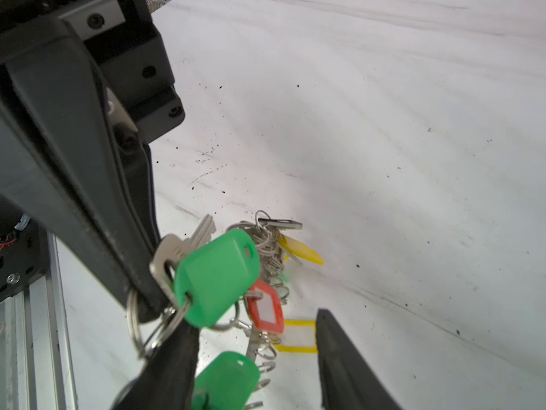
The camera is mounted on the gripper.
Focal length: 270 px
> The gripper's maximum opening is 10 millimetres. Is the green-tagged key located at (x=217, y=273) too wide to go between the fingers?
yes
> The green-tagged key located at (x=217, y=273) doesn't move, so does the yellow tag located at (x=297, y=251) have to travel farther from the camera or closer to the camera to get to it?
closer
